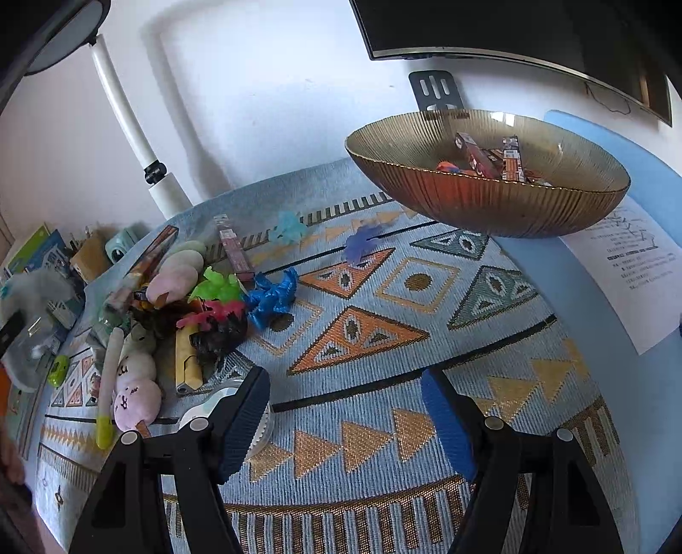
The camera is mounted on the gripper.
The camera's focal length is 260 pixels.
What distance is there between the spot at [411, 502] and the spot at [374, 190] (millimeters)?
294
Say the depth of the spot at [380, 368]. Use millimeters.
145
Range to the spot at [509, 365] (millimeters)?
121
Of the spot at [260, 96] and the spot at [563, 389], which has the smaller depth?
spot at [563, 389]
